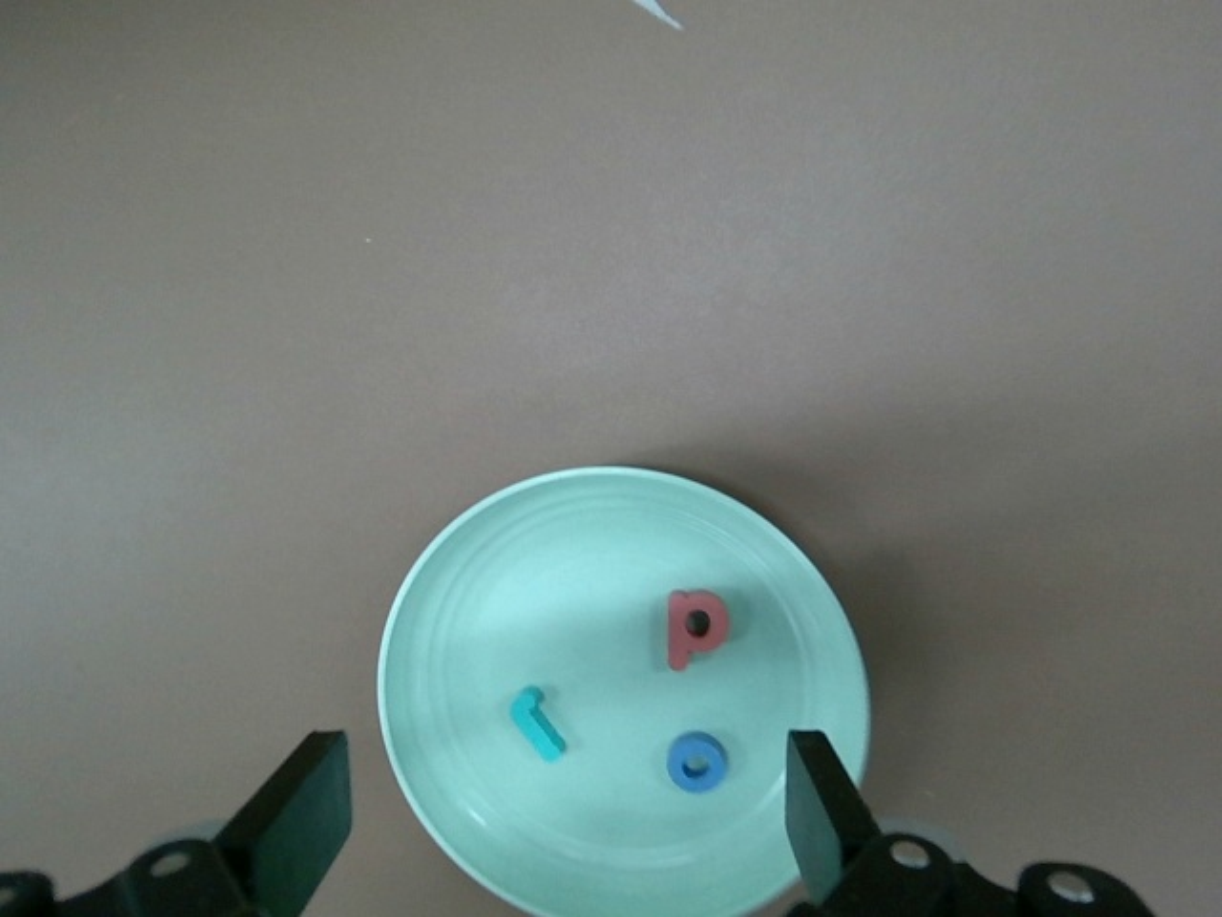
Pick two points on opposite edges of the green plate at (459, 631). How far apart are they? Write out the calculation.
Physical size ≈ 19.4 cm
Edges: (379, 692), (867, 692)
Size in the image = 867 − 379 = 488 px
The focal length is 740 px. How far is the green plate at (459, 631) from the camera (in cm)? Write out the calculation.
Depth = focal length × physical size / size in the image = 740 × 19.4 / 488 = 29.4 cm
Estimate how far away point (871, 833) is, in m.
0.114
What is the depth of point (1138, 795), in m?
0.293
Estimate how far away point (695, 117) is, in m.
0.281
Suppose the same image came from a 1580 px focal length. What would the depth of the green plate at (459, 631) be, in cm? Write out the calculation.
Depth = focal length × physical size / size in the image = 1580 × 19.4 / 488 = 62.8 cm
